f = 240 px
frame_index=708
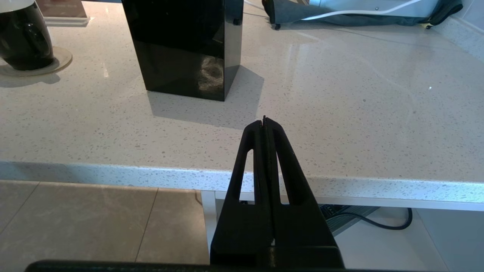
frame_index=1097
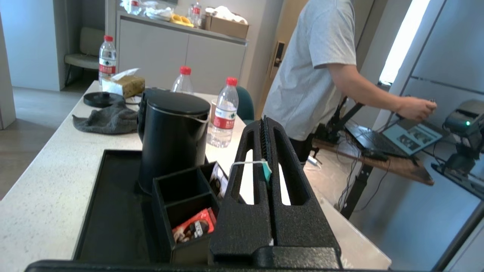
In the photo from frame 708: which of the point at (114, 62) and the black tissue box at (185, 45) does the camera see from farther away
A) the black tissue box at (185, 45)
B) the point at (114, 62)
B

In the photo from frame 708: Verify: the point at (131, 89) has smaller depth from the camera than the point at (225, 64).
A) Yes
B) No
B

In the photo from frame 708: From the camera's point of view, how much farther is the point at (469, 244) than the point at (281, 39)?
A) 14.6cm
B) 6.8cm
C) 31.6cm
C

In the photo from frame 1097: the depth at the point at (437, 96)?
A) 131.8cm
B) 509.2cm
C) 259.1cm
A

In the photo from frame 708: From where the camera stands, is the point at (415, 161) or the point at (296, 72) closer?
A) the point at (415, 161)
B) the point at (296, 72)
A

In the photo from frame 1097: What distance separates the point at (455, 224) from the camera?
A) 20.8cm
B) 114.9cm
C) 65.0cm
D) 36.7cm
B

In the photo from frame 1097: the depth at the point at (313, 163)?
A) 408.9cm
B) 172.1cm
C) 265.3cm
C

